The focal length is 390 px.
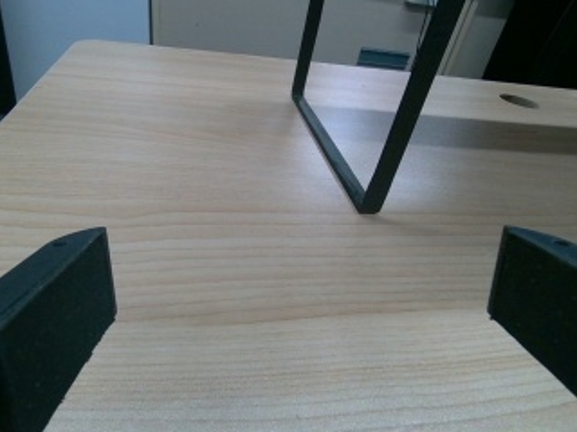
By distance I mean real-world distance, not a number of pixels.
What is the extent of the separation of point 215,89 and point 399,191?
175mm

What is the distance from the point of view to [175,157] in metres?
0.217

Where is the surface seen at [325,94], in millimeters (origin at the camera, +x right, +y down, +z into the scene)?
(32, -106, 346)

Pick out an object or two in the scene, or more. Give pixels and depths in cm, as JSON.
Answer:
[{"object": "rack", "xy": [397, 141], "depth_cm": 17.1}]

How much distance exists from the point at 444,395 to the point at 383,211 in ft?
0.330

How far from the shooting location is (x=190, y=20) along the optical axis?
1218 mm

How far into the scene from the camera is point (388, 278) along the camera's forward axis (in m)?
0.166

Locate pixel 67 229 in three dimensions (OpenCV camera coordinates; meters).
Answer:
(-0.091, 0.006, 0.155)

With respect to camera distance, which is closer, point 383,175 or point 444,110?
point 383,175

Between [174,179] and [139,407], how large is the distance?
120 mm

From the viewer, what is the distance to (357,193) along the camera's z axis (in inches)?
8.08

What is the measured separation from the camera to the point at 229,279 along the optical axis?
14.9 centimetres

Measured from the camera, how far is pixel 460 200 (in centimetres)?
23.2

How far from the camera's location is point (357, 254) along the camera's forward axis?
6.92 inches

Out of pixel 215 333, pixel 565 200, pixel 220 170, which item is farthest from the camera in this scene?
pixel 565 200

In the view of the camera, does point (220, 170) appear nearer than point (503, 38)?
Yes

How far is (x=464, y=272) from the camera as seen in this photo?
0.585 ft
